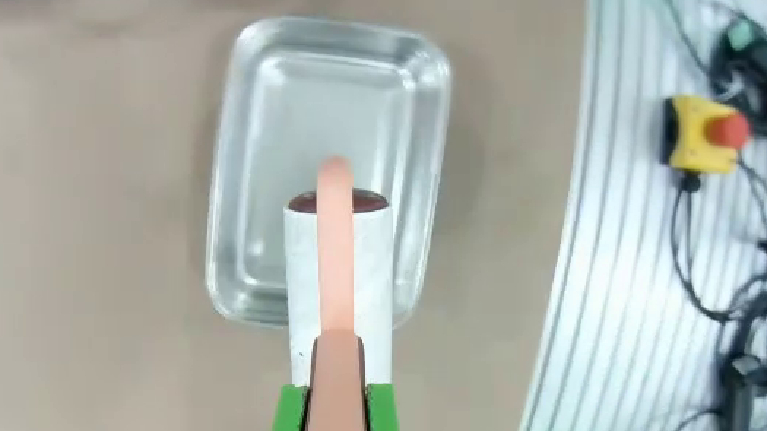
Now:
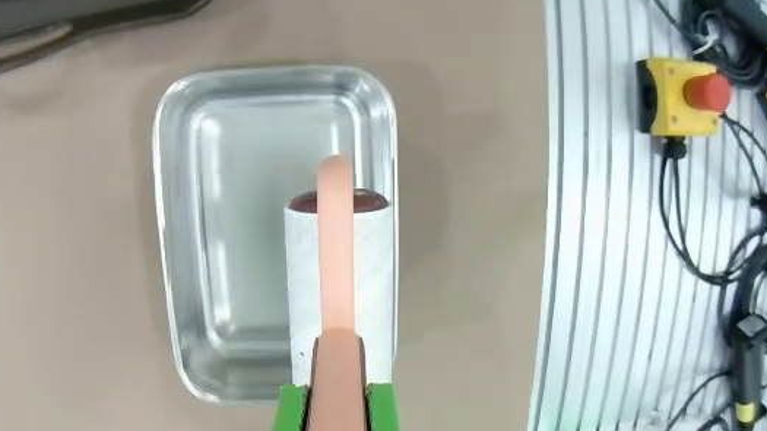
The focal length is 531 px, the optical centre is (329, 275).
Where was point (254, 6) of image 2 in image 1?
out of view
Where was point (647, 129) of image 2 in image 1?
[667, 160]
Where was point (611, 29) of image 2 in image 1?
[644, 65]
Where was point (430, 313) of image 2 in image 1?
[451, 279]
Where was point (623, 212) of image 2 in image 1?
[635, 236]
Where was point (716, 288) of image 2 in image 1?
[716, 324]
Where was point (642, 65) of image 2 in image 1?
[668, 102]
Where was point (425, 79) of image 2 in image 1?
[476, 65]
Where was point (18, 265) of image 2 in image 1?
[70, 172]
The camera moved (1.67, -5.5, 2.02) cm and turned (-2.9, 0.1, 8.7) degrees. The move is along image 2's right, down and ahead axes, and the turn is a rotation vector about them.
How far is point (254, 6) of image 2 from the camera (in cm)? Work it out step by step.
In image 1: out of view, so can't triangulate
Depth: about 29.6 cm
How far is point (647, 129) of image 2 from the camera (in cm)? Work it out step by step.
In image 1: (667, 160)
Lens distortion: too large to triangulate
Depth: about 47.1 cm
